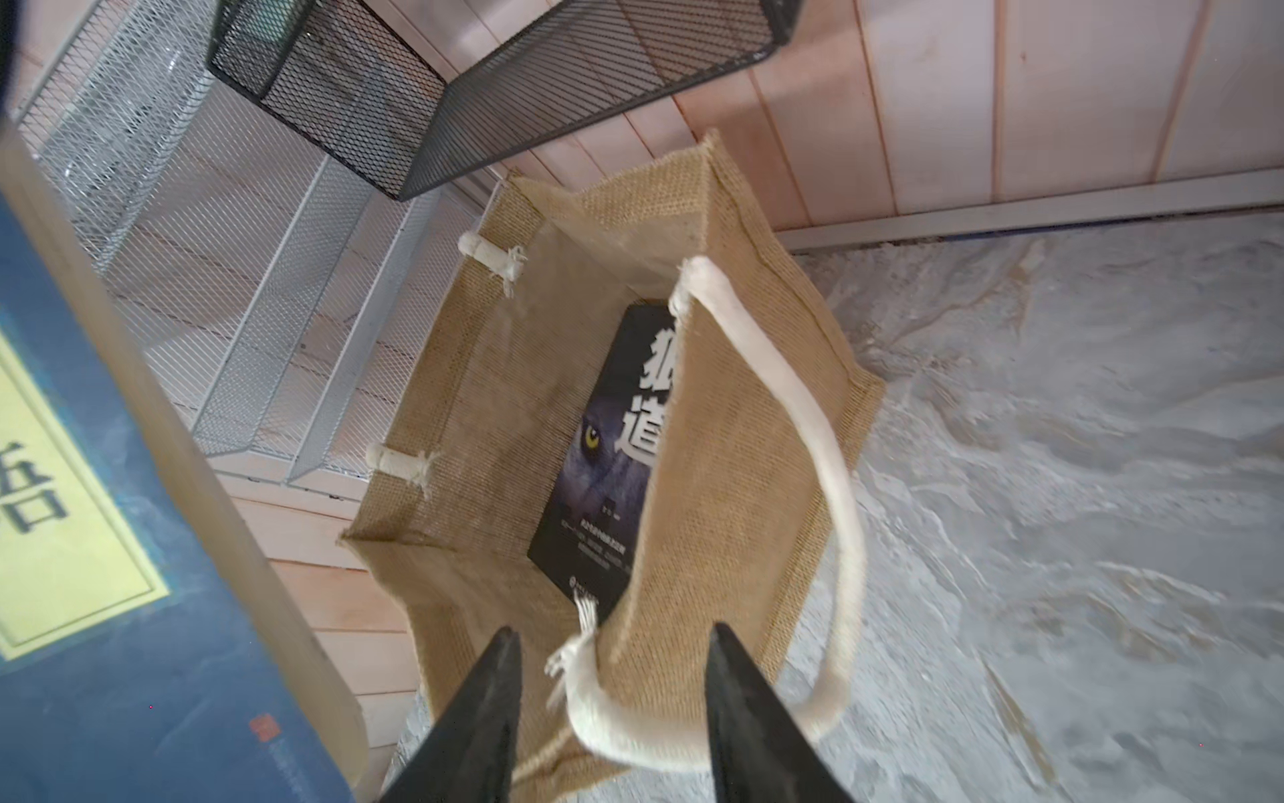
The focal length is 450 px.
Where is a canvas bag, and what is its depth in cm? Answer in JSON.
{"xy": [733, 533], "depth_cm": 24.0}
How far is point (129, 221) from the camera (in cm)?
34.7
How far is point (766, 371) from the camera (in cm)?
17.0
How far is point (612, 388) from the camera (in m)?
0.350
